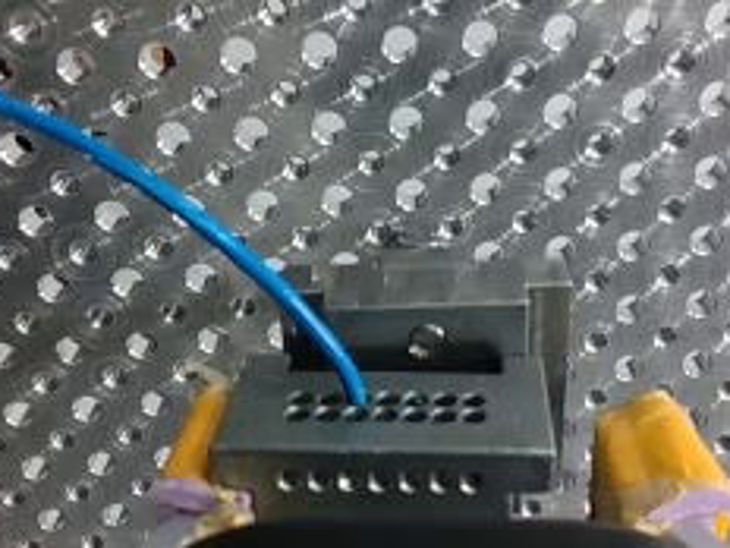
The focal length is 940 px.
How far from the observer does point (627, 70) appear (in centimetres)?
23.7

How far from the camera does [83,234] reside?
0.854ft

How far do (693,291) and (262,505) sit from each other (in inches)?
7.03

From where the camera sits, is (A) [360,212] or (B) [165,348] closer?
(A) [360,212]

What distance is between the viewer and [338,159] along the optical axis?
0.816 ft

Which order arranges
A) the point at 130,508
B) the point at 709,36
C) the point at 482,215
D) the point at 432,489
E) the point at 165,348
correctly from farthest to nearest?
the point at 130,508 > the point at 165,348 > the point at 482,215 > the point at 709,36 > the point at 432,489

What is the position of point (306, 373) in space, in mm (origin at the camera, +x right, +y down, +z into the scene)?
(-8, 14, 133)

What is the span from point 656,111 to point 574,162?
0.96 inches

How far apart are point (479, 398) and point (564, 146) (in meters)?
0.14

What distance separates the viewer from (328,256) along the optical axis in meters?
0.26

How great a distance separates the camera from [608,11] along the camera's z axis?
23.0 cm

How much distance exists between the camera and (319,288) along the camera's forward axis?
0.14m

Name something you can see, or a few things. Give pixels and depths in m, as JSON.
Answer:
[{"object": "grey connector block", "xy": [385, 420], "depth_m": 0.122}]

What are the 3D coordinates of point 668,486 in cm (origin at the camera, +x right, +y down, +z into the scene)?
(3.5, 2.5, 10.9)

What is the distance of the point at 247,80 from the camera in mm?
241

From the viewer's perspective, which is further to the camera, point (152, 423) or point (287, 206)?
point (152, 423)

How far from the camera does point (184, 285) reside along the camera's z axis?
266mm

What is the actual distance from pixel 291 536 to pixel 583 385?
208mm
